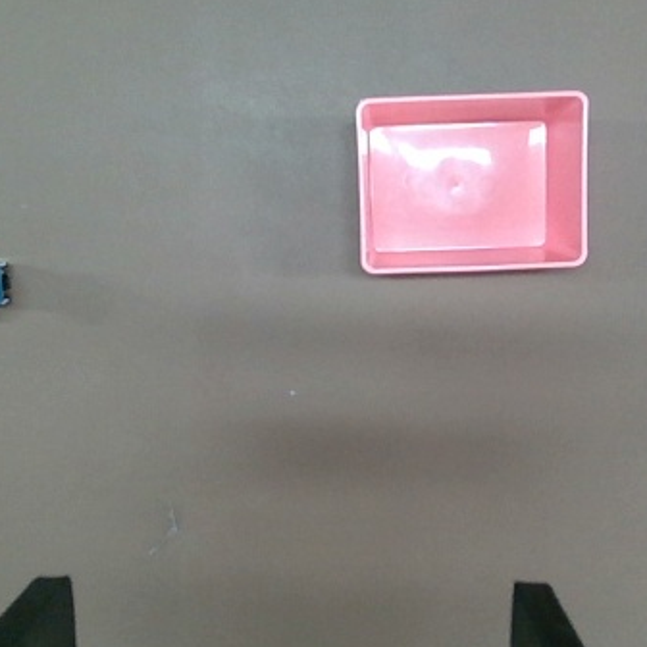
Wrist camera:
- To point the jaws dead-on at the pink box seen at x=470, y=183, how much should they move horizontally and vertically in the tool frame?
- right 10.2 cm, then up 12.1 cm
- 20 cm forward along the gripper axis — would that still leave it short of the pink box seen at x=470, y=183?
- yes
